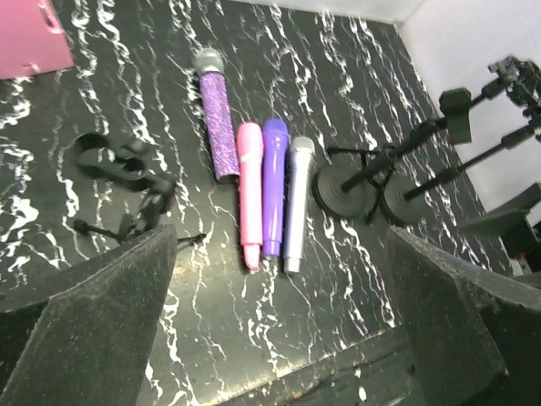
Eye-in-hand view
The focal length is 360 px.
### Identify whether the plain pink microphone seen at (250, 137) is left or right of the gripper in the image.
left

### What's the z-distance of the plain pink microphone seen at (250, 137) from the camera, in millimetres? Leave out the unit.
573

